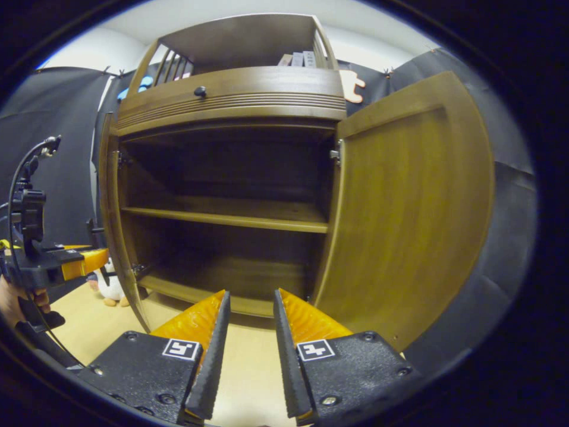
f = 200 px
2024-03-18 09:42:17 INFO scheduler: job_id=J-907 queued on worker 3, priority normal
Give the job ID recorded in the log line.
The job ID in the log line is J-907.
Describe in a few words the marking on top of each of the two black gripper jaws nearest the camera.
black-and-white square marker
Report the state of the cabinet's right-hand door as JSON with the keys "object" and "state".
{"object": "right-hand cabinet door", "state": "open"}
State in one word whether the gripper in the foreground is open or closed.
Open
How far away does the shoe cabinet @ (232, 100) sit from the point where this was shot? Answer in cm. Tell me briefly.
Maybe 29.0 centimeters.
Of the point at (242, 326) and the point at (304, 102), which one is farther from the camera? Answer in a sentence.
The more distant is the point at (242, 326).
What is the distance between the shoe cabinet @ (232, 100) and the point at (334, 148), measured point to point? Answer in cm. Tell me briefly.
21.5 centimeters or so.
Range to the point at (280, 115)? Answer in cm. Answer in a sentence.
That's 29.4 centimeters.
